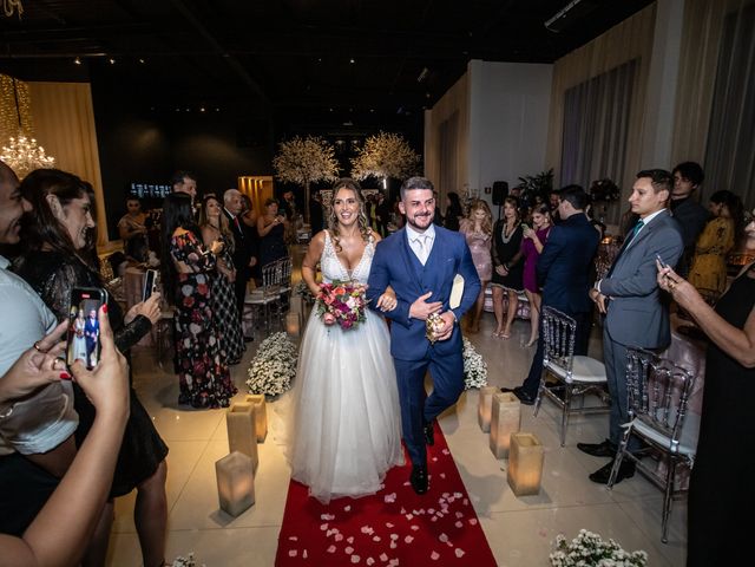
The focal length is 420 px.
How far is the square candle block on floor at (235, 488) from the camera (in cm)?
259.0
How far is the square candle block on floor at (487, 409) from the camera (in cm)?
351.4
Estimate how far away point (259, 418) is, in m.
3.37
